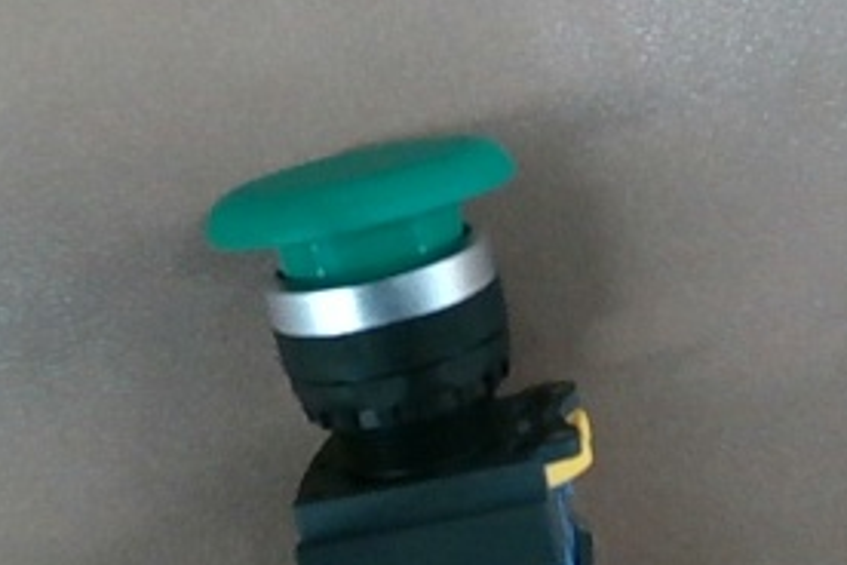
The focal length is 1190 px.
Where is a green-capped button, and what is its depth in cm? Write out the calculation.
Position in the image: (357, 216)
Edge pixels: (235, 251), (513, 171)
Apparent span = √((513 - 235)² + (251 - 171)²) = 289 px
True span ≈ 3.6 cm
Distance from the camera = focal length · true span / apparent span = 1190 · 3.6 / 289 = 14.8 cm
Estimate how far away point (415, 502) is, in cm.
13.8
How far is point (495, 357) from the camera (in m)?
0.15
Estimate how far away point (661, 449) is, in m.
0.17
